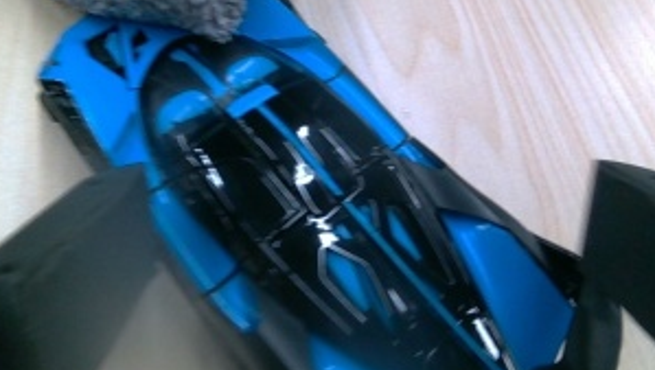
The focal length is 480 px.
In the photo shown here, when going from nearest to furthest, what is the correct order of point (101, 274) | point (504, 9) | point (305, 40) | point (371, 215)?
1. point (101, 274)
2. point (371, 215)
3. point (305, 40)
4. point (504, 9)

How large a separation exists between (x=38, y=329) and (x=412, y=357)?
5.2cm

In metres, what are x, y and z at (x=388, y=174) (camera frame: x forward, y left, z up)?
(0.091, -0.012, 0.002)

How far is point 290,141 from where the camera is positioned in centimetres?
9.9

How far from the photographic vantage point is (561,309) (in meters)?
0.08

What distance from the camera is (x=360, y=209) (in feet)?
0.31

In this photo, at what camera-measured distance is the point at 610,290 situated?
82 mm

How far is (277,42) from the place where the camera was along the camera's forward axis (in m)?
0.11

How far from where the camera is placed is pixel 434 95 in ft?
0.51

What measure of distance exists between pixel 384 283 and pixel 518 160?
0.09 metres

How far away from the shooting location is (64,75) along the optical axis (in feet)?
0.35

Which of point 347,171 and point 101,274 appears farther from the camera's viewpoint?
point 347,171

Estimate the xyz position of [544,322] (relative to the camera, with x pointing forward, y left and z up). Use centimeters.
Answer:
(8.1, -3.6, -2.3)

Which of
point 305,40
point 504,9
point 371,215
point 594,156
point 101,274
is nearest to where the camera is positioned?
point 101,274

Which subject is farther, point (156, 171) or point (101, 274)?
point (156, 171)

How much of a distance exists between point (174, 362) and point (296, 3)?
11.8 centimetres

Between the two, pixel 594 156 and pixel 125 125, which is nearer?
pixel 125 125

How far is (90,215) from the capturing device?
0.215 ft

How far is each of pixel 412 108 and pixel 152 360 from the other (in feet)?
0.33

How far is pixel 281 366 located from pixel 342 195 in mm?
33

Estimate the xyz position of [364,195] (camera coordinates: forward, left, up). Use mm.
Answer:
(96, -7, -2)

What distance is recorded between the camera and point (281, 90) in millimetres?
106
